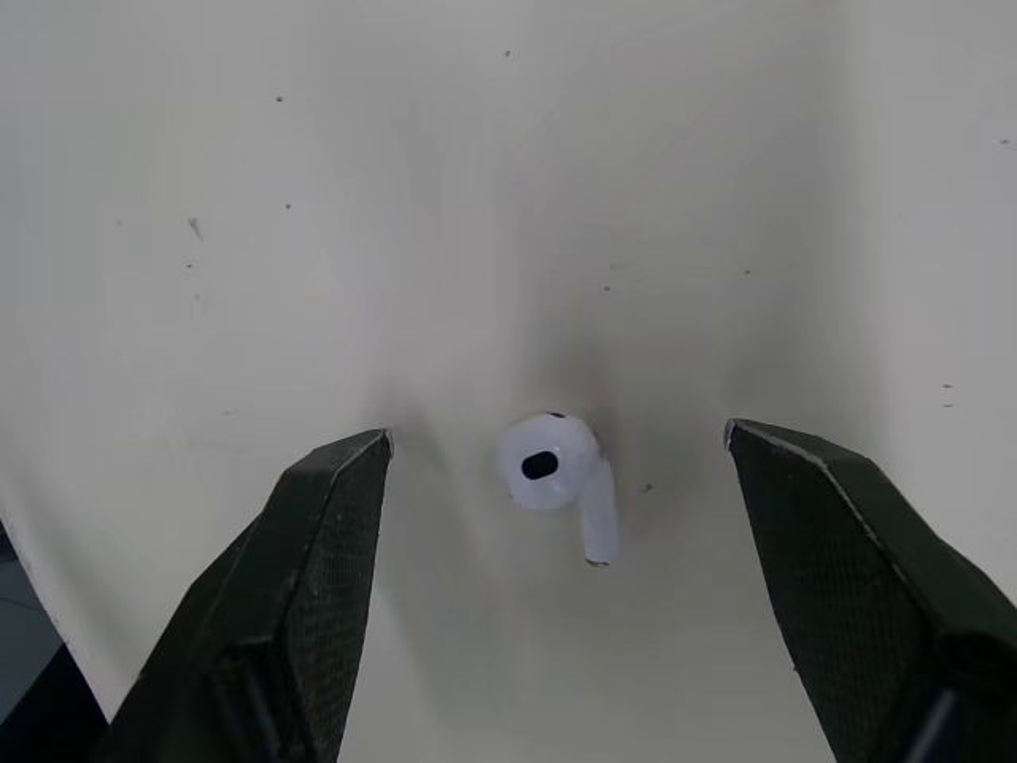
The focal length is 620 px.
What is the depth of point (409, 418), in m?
0.104
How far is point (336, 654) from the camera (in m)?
0.074
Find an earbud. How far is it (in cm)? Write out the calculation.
Location: (552, 461)
Endpoints: (531, 509), (610, 469)
Size in pixels = √((610 − 531)² + (509 − 469)²) = 89 px
Physical size ≈ 1.5 cm
Depth = focal length × physical size ÷ size in pixels = 620 × 1.5 ÷ 89 = 10.4 cm
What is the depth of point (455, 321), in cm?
10.0
